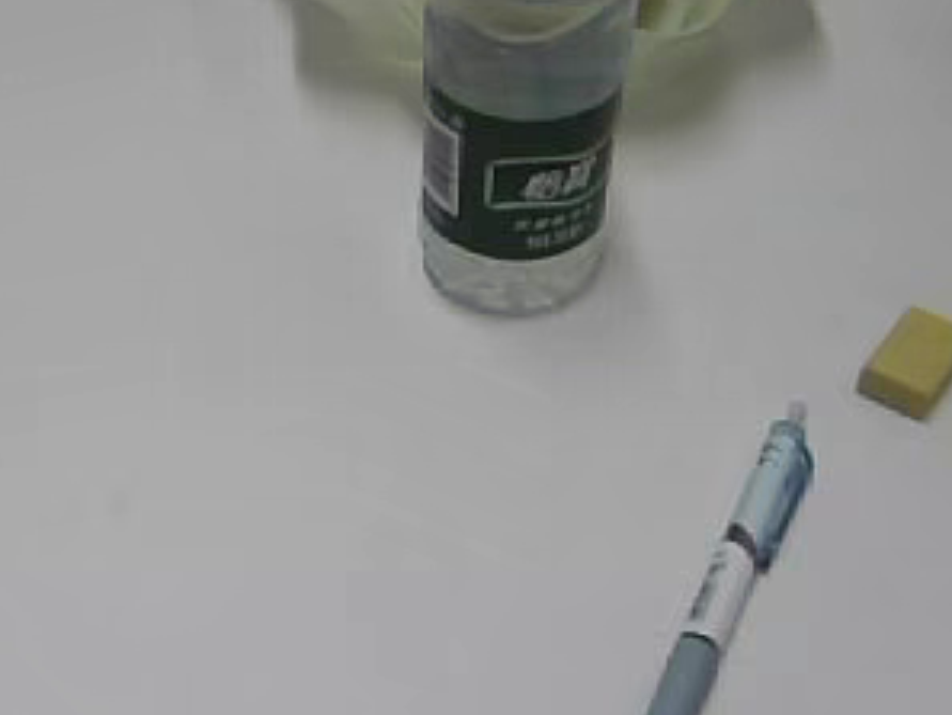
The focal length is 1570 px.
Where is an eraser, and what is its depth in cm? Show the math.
Location: (927, 344)
Edge pixels: (883, 339), (949, 384)
Apparent span = sqrt((949 - 883)**2 + (384 - 339)**2) = 80 px
True span ~ 2.3 cm
Distance from the camera = focal length * true span / apparent span = 1570 * 2.3 / 80 = 45.1 cm
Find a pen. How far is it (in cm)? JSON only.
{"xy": [777, 485], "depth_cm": 44.3}
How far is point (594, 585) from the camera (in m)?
0.43
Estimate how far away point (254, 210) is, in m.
0.54
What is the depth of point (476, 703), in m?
0.41
